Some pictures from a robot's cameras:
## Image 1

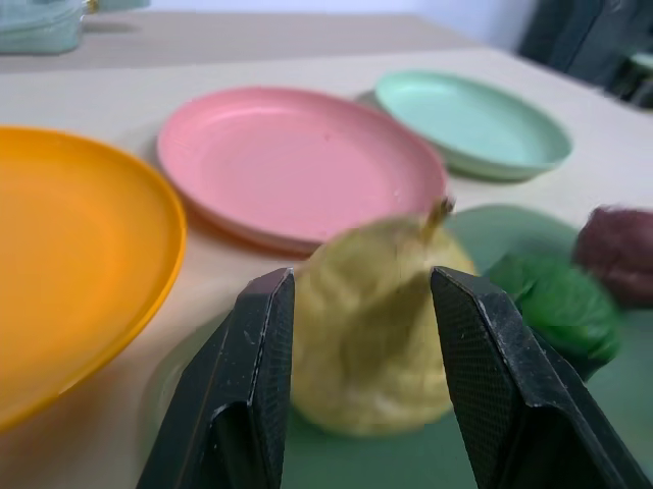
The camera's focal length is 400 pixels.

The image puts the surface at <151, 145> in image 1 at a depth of 11 inches.
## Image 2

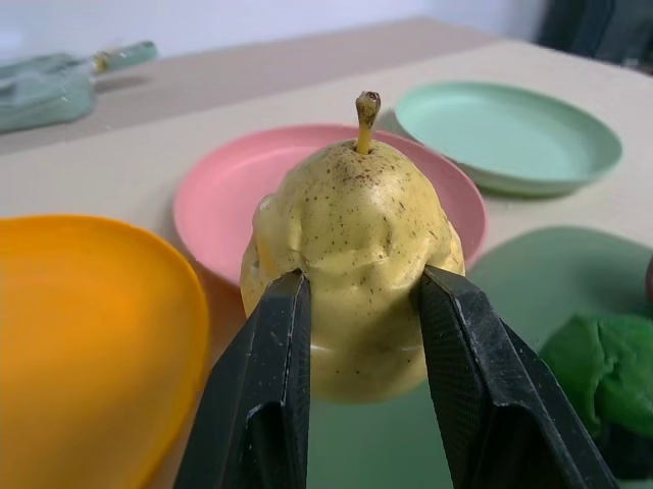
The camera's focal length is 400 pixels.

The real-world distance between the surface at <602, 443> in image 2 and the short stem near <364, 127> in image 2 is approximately 5 inches.
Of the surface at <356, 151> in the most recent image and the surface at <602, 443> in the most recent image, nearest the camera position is the surface at <356, 151> in the most recent image.
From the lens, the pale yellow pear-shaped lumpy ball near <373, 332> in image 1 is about 4 inches away.
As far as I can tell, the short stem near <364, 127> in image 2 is 4 inches from the camera.
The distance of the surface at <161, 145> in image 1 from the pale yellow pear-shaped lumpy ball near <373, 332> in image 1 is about 8 inches.
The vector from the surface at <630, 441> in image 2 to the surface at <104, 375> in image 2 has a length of 8 inches.
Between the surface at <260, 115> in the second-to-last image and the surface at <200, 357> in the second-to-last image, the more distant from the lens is the surface at <260, 115> in the second-to-last image.
